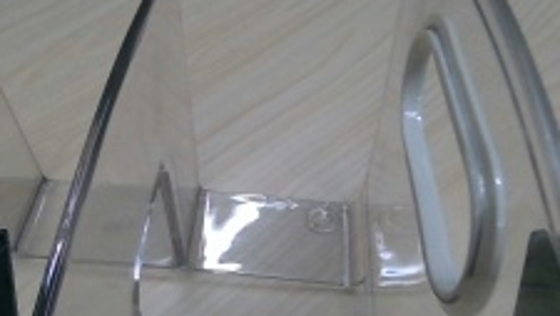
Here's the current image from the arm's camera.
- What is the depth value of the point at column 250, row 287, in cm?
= 23.7
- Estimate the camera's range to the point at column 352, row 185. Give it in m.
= 0.281
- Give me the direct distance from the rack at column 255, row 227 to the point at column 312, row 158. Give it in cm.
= 5.5
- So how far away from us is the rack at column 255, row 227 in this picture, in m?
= 0.260
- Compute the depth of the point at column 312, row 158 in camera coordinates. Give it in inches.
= 11.5
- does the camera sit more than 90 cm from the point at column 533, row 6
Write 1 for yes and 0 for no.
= 0
